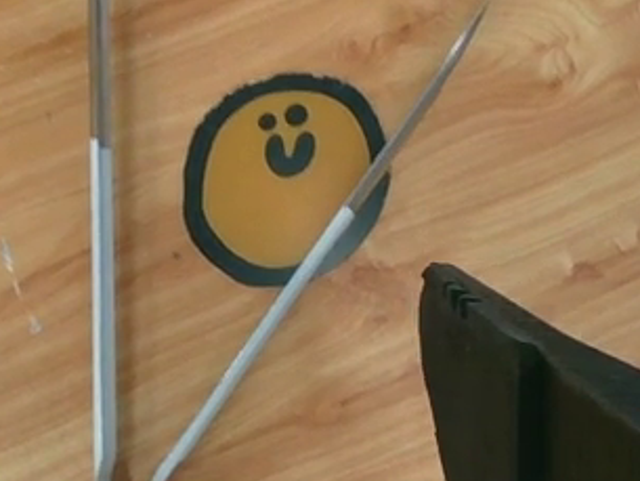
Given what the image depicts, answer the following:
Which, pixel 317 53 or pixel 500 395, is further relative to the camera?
pixel 317 53

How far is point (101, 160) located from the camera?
0.354 metres

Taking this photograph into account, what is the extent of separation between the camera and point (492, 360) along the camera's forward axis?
11.7 cm

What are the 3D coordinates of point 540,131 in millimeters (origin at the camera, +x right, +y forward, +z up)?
(88, 377, 45)

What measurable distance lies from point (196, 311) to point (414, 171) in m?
0.105

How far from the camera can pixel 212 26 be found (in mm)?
379

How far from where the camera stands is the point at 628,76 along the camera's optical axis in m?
0.381

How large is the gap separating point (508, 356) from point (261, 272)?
26.0 centimetres

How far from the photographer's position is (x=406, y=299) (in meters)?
0.368

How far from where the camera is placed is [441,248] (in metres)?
0.371

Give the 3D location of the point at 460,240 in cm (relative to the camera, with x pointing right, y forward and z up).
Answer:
(5.4, 37.1, 0.1)

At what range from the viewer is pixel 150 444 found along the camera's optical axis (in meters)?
0.358

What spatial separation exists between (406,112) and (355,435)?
13.1 centimetres

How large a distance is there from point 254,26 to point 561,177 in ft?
0.458

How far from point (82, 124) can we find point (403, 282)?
0.485 feet

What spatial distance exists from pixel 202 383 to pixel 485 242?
0.413 feet

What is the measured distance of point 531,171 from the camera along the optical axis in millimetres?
375

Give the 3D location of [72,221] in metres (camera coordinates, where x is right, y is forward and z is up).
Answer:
(-0.104, 0.368, 0.008)

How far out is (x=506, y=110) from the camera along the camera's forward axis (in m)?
0.378
